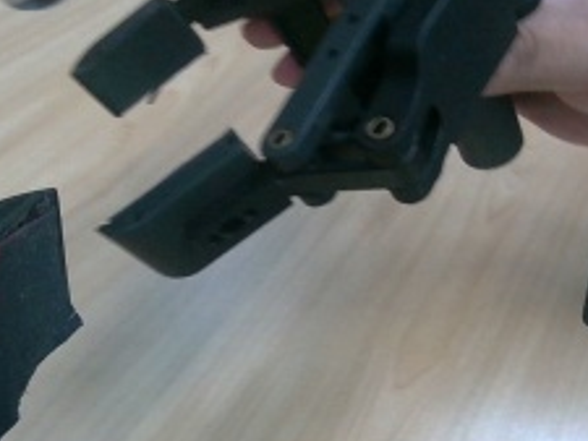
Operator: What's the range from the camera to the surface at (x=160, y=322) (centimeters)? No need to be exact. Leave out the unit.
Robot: 28
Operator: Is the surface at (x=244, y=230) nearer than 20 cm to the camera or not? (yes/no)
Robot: Yes.
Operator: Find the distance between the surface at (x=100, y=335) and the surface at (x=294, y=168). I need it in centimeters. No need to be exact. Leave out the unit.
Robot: 19
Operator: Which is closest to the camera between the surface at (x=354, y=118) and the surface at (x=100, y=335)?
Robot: surface at (x=354, y=118)
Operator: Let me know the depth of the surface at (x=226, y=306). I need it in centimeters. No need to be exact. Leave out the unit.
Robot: 29
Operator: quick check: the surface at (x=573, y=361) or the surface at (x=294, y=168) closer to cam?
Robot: surface at (x=294, y=168)
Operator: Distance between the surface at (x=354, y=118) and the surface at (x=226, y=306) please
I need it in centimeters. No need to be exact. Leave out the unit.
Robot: 18
